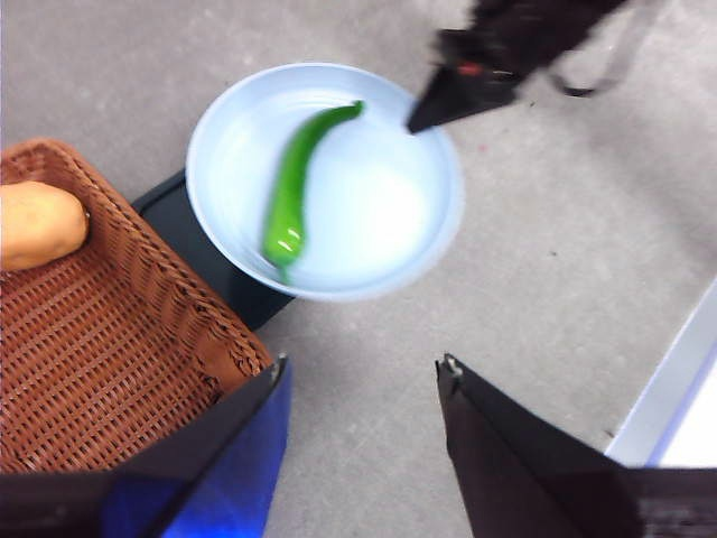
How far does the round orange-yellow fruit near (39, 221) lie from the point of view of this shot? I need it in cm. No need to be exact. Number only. 38
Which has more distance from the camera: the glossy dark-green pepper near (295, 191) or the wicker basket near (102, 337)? wicker basket
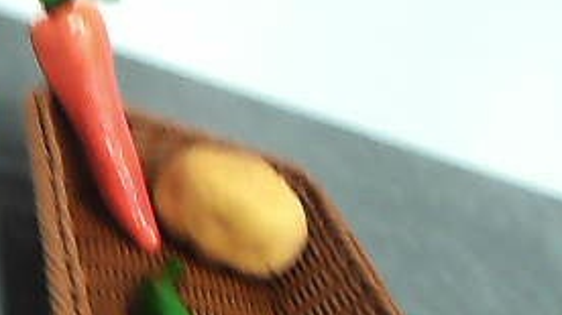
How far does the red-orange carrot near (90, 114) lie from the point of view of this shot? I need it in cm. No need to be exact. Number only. 49
